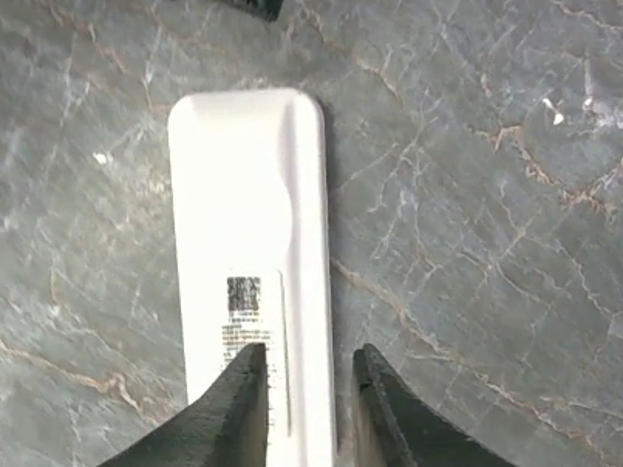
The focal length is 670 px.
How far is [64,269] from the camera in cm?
24.2

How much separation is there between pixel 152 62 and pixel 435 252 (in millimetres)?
114

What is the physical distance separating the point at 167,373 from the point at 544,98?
158mm

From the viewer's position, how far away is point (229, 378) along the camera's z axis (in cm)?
11.7

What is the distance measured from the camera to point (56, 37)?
0.765ft

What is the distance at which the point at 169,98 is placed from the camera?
0.229 metres

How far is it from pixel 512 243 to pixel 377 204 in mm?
45

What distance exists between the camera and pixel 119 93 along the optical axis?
0.760 feet

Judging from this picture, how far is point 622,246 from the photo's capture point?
21.1 cm

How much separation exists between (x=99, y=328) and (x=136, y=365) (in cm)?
1.9

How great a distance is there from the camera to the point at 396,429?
9.3 cm

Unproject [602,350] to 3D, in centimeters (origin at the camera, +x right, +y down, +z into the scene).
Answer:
(9.5, 3.8, 21.5)

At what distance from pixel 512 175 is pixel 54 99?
0.157 metres

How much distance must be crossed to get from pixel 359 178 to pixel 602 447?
12.1cm

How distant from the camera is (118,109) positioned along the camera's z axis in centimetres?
23.2

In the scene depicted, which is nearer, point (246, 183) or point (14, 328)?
point (246, 183)

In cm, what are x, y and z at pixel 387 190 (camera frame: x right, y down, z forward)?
(2.5, -1.4, 22.1)

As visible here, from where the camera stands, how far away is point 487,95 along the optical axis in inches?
8.39

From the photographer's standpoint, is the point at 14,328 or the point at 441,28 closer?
the point at 441,28

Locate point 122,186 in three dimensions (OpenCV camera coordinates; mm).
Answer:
(-66, -16, 235)

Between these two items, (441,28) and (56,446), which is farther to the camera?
(56,446)
